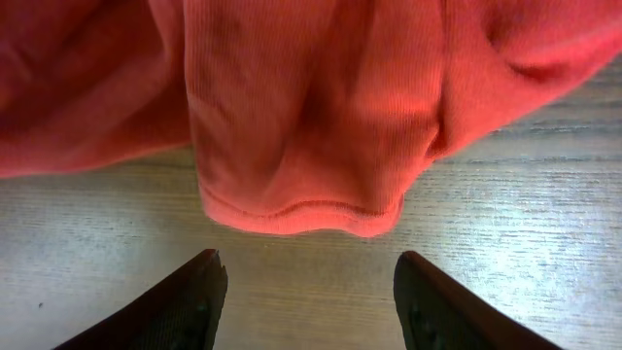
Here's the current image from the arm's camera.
Query: How far off is the surface at (251,299) from whoever took this picture? (in inches) Use a full sentence.
Result: The surface at (251,299) is at a depth of 6.3 inches.
Query: What's the distance from my viewpoint to the surface at (297,177)? (in inches) Use a full sentence.
Result: From the viewpoint of this photo, the surface at (297,177) is 4.3 inches away.
Query: Taking depth into account, what's the distance between the surface at (323,274) and the surface at (325,178)? (in inches) Use a full sentence.
Result: The estimated distance from the surface at (325,178) to the surface at (323,274) is 2.4 inches.
Query: how far past the surface at (325,178) is the surface at (323,274), depth-wise
(in inches) Use a full sentence.
Result: Behind the surface at (325,178), at a greater camera distance, sits the surface at (323,274), by 1.5 inches.
